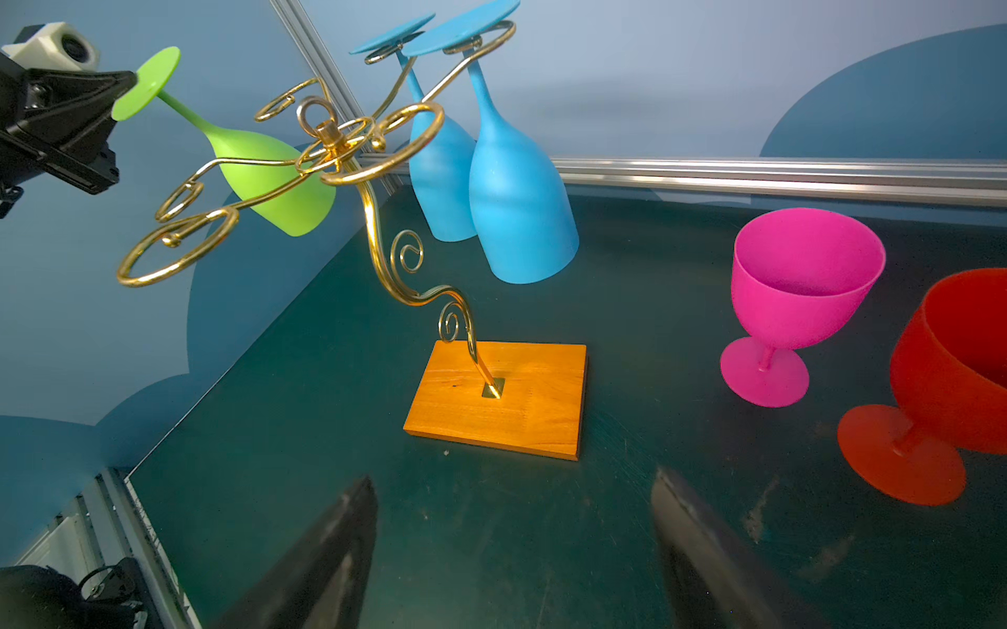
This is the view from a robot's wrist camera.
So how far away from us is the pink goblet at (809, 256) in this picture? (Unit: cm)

28.7

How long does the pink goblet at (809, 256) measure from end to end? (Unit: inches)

7.1

